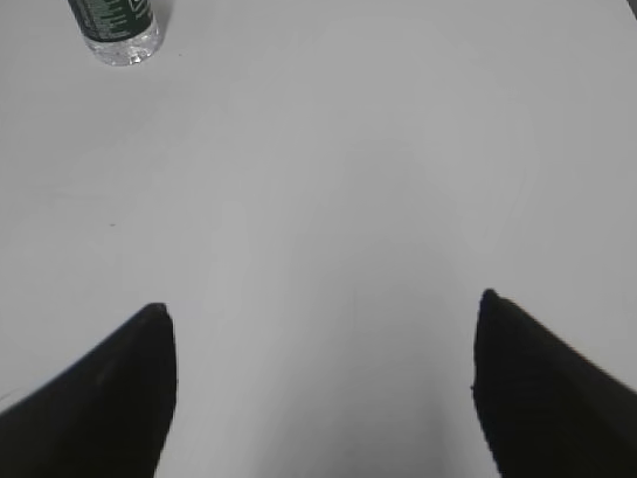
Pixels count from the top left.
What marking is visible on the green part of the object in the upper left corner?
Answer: Pale lettering
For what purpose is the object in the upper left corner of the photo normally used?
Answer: Holding liquid
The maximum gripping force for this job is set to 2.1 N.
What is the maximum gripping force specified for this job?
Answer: 2.1 N
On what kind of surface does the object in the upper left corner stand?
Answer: It stands on a plain, smooth, light grey surface.
Find the distance between the spot at x=581, y=39 and the spot at x=553, y=410. (in centimeters)
Answer: About 50.7 cm
